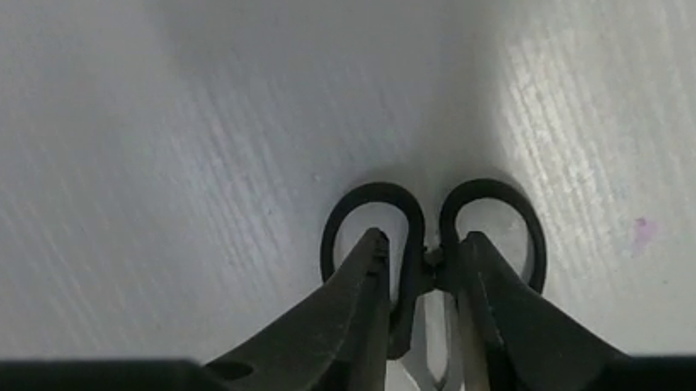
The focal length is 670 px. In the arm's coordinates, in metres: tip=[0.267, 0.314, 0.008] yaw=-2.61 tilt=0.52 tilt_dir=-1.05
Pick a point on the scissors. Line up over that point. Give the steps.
Scissors: at (426, 271)
Where the gripper would land: (423, 205)
Offset right in the image ≈ 0.001 m
Offset up in the image ≈ -0.019 m
Image right, in the arm's axes = (cos(yaw), sin(yaw)) = (cos(-2.61), sin(-2.61)) = (-0.862, -0.507)
Image up, in the arm's axes = (-sin(yaw), cos(yaw)) = (0.507, -0.862)
Move = offset right × image right + offset up × image up = 0.001 × (-0.862, -0.507) + (-0.019) × (0.507, -0.862) = (-0.010, 0.016) m
New position = tip + move = (0.267, 0.314) + (-0.010, 0.016) = (0.257, 0.330) m
Length of the move = √((-0.010)² + 0.016²) = 0.019 m
Already lined up (within 0.02 m)? 0.019 < 0.02, so yes
